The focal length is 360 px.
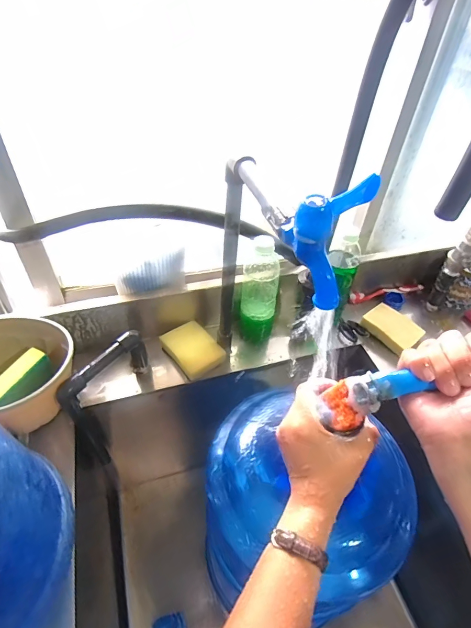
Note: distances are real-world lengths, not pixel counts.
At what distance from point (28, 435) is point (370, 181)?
1.858 feet

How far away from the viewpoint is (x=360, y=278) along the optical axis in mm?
793

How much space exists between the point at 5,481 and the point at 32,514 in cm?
5.8

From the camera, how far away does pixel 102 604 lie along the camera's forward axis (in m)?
0.622

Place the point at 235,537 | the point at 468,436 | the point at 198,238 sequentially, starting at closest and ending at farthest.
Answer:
the point at 468,436
the point at 235,537
the point at 198,238

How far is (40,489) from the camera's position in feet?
1.224

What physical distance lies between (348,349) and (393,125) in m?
0.408

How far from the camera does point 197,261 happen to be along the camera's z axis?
0.773 m

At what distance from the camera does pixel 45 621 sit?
1.217ft

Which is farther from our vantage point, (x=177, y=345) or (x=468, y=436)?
(x=177, y=345)

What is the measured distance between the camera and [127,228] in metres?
0.747

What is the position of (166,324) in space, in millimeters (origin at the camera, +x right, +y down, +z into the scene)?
(-133, 20, 699)

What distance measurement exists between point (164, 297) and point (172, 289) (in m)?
0.026

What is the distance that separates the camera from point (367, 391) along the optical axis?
33.0 cm

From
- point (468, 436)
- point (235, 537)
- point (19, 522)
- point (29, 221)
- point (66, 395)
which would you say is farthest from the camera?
point (29, 221)

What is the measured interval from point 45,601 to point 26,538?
9.3 cm

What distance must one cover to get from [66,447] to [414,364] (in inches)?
21.96

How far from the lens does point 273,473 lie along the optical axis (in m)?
0.413

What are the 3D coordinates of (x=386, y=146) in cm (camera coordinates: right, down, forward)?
(26.9, -29.9, 65.1)

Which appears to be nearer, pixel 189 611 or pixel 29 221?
pixel 29 221

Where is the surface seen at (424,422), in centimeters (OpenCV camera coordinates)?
(15.9, 9.1, 30.7)

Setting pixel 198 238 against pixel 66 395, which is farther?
pixel 198 238

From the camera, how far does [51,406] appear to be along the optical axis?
0.522 meters
